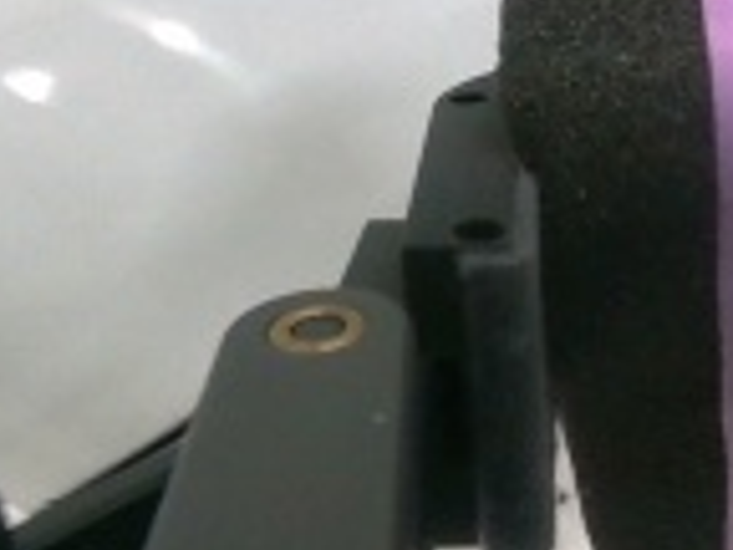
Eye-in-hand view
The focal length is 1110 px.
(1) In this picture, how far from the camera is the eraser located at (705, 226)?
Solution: 9.3 centimeters from the camera.
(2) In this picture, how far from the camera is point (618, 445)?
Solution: 11.4 centimeters from the camera.
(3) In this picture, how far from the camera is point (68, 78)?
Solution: 18.9 centimeters from the camera.
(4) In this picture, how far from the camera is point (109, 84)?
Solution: 19.3 centimeters from the camera.
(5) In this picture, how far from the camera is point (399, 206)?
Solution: 22.8 centimeters from the camera.
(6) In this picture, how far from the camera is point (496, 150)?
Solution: 9.8 centimeters from the camera.
